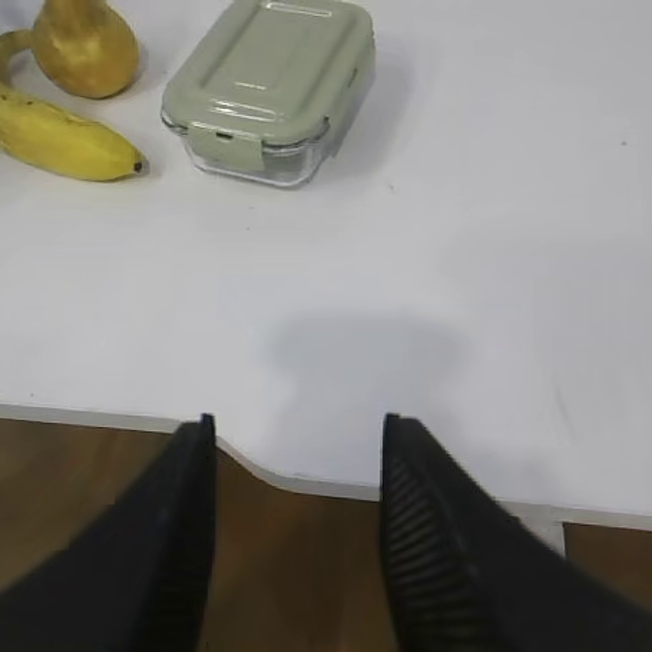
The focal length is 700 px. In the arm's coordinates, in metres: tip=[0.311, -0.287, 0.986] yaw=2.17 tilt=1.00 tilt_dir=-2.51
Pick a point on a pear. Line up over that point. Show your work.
Pear: pixel (86, 43)
Where the gripper would land: (314, 646)
Gap right in the picture ≈ -0.140 m
Gap up in the picture ≈ 0.369 m
Picture right, in the arm's axes = (cos(yaw), sin(yaw)) = (cos(2.17), sin(2.17)) = (-0.564, 0.826)
Picture up, in the arm's axes = (-sin(yaw), cos(yaw)) = (-0.826, -0.564)
Move = gap right × picture right + gap up × picture up = -0.140 × (-0.564, 0.826) + 0.369 × (-0.826, -0.564) = (-0.226, -0.324) m
Goal = tip + move = (0.311, -0.287) + (-0.226, -0.324) = (0.085, -0.611) m
Length of the move = √((-0.226)² + (-0.324)²) = 0.395 m
Lined up already (within 0.02 m)? 0.395 ≥ 0.02, so no
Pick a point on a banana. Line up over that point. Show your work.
Banana: pixel (35, 119)
Where the gripper would land: (314, 646)
Gap right in the picture ≈ -0.166 m
Gap up in the picture ≈ 0.306 m
Picture right, in the arm's axes = (cos(yaw), sin(yaw)) = (cos(2.17), sin(2.17)) = (-0.564, 0.826)
Picture up, in the arm's axes = (-sin(yaw), cos(yaw)) = (-0.826, -0.564)
Move = gap right × picture right + gap up × picture up = -0.166 × (-0.564, 0.826) + 0.306 × (-0.826, -0.564) = (-0.159, -0.310) m
Goal = tip + move = (0.311, -0.287) + (-0.159, -0.310) = (0.152, -0.597) m
Length of the move = √((-0.159)² + (-0.310)²) = 0.348 m
Lined up already (within 0.02 m)? 0.348 ≥ 0.02, so no
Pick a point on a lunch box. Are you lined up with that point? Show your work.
Lunch box: pixel (270, 86)
Where the gripper would land: (314, 646)
Gap right in the picture ≈ -0.016 m
Gap up in the picture ≈ 0.296 m
Picture right, in the arm's axes = (cos(yaw), sin(yaw)) = (cos(2.17), sin(2.17)) = (-0.564, 0.826)
Picture up, in the arm's axes = (-sin(yaw), cos(yaw)) = (-0.826, -0.564)
Move = gap right × picture right + gap up × picture up = -0.016 × (-0.564, 0.826) + 0.296 × (-0.826, -0.564) = (-0.235, -0.180) m
Goal = tip + move = (0.311, -0.287) + (-0.235, -0.180) = (0.076, -0.467) m
Length of the move = √((-0.235)² + (-0.180)²) = 0.296 m
Lined up (within 0.02 m)? 0.296 ≥ 0.02, so no
